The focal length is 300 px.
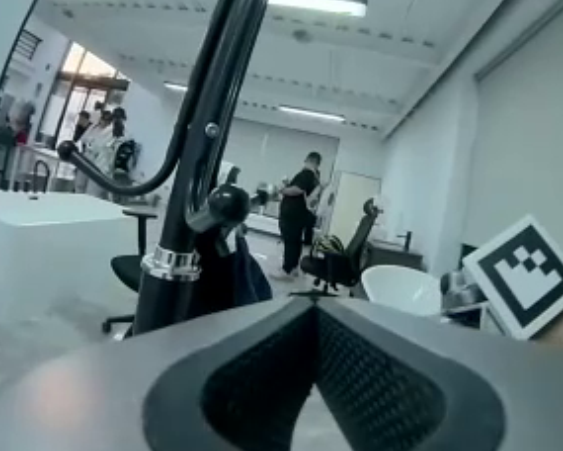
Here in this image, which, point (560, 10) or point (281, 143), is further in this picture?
point (281, 143)

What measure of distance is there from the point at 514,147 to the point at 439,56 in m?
1.461

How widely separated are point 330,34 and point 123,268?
289.0 centimetres

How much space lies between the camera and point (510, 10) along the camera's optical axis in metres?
1.475

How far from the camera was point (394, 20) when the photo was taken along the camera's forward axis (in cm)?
233.1

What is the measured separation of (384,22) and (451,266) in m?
2.521

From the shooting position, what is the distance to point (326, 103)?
418.3 cm

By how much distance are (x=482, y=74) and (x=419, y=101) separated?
1.304 m

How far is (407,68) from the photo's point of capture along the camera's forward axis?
311.3 centimetres

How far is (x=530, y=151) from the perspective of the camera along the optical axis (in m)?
1.626

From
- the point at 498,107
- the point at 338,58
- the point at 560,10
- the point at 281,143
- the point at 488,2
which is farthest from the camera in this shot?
the point at 281,143

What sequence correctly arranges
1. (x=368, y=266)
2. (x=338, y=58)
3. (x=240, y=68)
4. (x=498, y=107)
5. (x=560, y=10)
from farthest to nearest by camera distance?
(x=338, y=58), (x=368, y=266), (x=498, y=107), (x=560, y=10), (x=240, y=68)

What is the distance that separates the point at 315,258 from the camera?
118.30 inches

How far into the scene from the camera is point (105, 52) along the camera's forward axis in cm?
397.5

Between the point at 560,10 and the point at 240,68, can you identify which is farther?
the point at 560,10

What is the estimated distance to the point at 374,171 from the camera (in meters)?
4.235

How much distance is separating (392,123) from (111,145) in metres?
3.896

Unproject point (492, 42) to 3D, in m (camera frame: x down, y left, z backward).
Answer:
(-1.506, -1.854, -1.886)

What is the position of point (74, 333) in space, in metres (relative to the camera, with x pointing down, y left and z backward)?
(0.675, 1.193, -1.612)

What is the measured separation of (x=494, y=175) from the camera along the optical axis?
2.094 meters

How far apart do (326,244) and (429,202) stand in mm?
1207

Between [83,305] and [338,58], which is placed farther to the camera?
[338,58]

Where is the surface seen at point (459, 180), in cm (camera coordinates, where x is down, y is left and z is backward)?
(-36.3, -170.2, -256.5)
